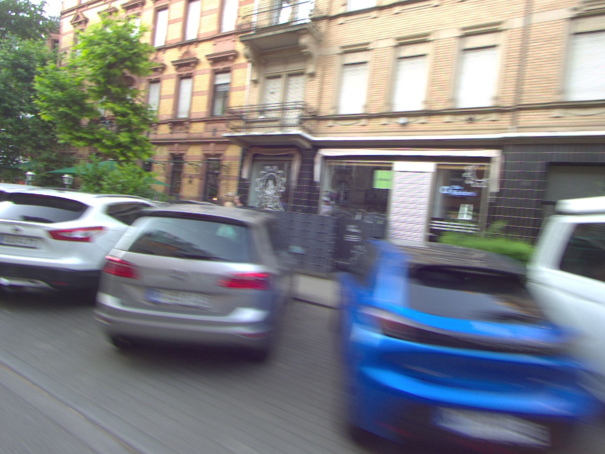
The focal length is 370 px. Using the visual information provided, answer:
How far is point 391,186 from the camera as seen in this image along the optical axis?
12.5m

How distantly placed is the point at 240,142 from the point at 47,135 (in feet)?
34.1

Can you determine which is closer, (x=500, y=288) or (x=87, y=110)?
(x=500, y=288)

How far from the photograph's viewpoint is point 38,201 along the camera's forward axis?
17.5 ft

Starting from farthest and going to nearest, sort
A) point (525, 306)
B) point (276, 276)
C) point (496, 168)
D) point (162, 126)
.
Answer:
point (162, 126)
point (496, 168)
point (276, 276)
point (525, 306)

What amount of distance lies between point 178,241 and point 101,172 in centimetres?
1223

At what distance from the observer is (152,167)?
758 inches

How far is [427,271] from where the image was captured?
268 centimetres

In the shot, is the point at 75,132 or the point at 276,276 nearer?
the point at 276,276

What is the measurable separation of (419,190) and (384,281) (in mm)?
9652

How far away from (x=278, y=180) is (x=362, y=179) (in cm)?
411

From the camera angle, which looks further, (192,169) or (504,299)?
(192,169)

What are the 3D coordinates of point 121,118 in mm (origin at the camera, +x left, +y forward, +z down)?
(6974, 15019, -4034)

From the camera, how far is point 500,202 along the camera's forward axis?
10.4m

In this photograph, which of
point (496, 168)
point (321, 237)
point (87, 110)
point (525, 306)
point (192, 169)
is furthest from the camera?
point (192, 169)

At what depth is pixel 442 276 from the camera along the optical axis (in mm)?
2665

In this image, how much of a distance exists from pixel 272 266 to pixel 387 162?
30.7ft

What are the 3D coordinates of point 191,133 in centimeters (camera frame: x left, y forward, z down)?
(516, 1790, -419)

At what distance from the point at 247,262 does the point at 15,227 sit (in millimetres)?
3438

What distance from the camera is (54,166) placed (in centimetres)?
1877

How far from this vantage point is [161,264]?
347cm

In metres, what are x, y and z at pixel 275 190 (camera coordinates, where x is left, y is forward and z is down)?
(1.21, 17.55, -1.63)

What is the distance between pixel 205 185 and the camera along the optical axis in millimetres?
17469
